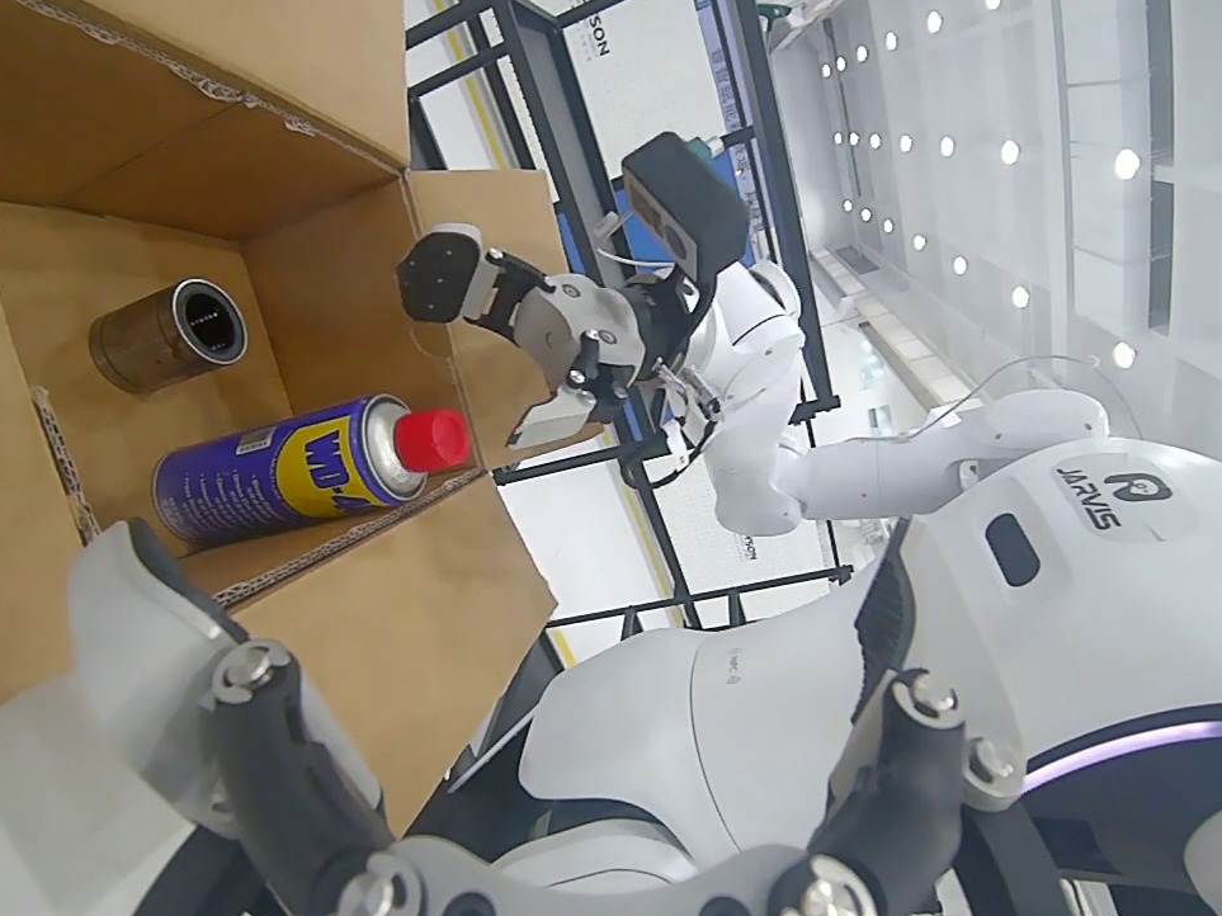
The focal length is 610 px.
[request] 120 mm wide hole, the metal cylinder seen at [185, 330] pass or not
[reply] Yes.
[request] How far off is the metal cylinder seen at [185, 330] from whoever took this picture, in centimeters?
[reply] 33 cm.
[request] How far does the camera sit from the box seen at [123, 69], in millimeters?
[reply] 248 mm.
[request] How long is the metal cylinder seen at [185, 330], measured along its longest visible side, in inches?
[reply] 3 in.
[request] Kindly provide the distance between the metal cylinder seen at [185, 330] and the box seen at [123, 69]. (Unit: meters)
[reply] 0.13 m.
